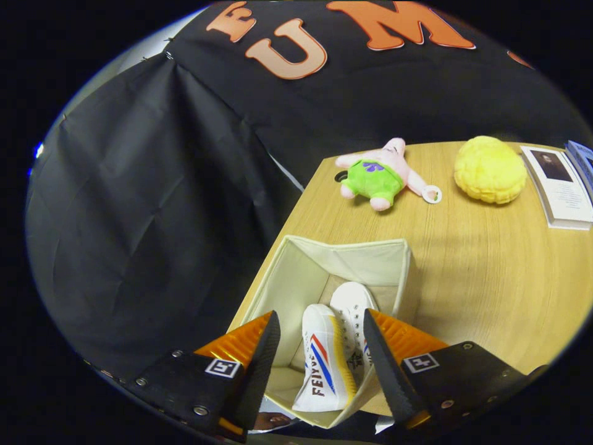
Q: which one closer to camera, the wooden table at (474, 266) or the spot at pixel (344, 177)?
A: wooden table at (474, 266)
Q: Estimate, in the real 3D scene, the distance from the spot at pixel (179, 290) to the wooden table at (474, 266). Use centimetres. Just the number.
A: 104.9
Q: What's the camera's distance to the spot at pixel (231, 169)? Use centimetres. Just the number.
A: 90.2
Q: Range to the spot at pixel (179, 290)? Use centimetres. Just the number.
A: 78.1
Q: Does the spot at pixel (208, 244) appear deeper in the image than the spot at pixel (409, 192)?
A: Yes
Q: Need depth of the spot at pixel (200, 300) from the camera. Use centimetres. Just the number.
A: 84.8
